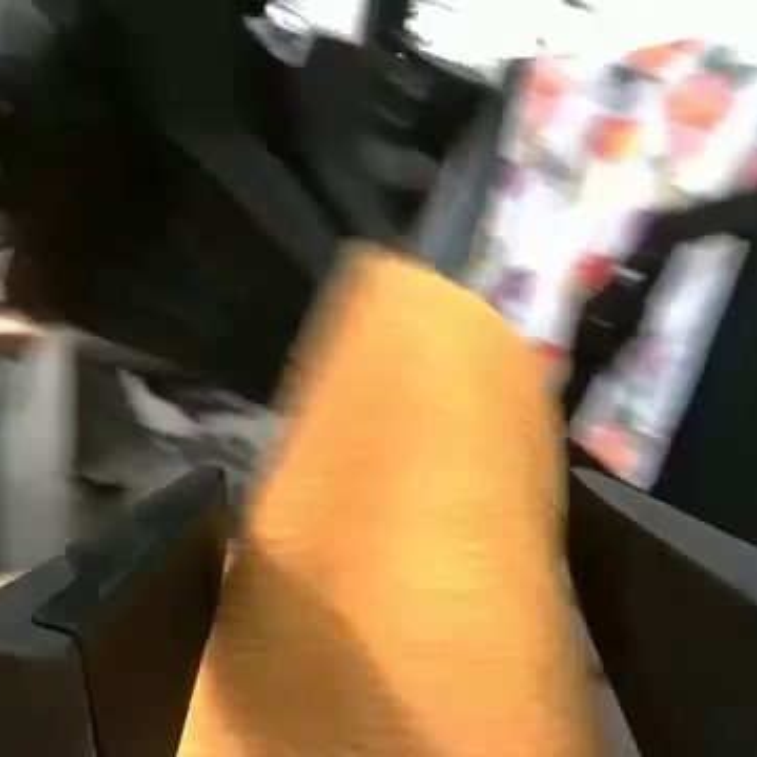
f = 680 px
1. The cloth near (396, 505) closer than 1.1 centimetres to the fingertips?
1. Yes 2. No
2.
